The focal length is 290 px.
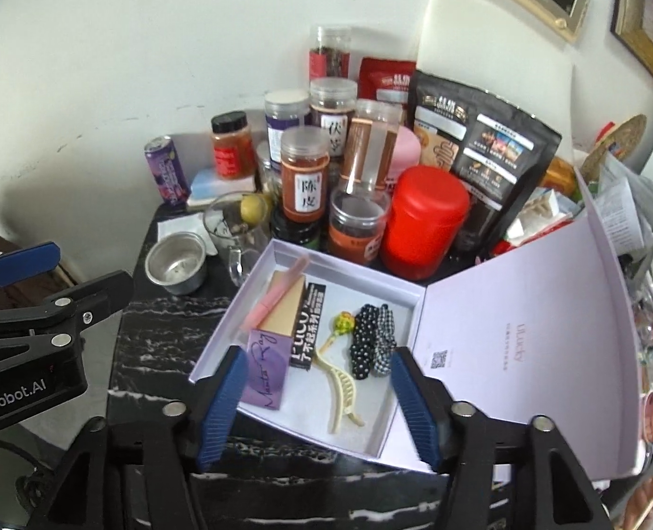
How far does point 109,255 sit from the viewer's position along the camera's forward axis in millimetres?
652

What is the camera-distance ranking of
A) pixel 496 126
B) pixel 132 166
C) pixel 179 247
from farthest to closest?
pixel 132 166
pixel 179 247
pixel 496 126

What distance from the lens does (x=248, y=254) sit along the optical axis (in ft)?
1.209

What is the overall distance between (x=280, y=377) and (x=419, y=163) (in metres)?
0.360

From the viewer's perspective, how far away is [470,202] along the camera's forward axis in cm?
38.6

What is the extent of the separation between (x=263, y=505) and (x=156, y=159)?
0.540 metres

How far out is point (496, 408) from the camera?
0.580 ft

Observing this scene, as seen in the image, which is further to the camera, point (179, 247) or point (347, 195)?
point (179, 247)

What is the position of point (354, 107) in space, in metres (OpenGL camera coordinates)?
(0.035, 0.197, -0.323)

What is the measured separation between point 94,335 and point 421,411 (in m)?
0.894

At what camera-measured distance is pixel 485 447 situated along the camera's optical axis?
0.056m

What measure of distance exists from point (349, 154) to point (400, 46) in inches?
9.02

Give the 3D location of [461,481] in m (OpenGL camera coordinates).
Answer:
(0.031, -0.048, -0.047)

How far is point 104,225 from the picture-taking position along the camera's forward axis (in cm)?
56.8

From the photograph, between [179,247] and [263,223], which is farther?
[179,247]

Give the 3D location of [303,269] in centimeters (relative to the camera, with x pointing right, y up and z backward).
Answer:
(-3.1, -0.5, -39.2)

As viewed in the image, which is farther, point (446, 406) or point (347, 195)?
point (347, 195)

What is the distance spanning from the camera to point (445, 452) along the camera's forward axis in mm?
61

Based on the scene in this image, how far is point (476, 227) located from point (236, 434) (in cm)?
43.8

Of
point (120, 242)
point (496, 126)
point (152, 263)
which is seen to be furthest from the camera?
point (120, 242)

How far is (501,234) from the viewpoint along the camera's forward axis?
386 millimetres

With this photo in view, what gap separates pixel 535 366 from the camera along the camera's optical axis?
170 mm

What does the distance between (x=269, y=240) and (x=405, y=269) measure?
0.663ft
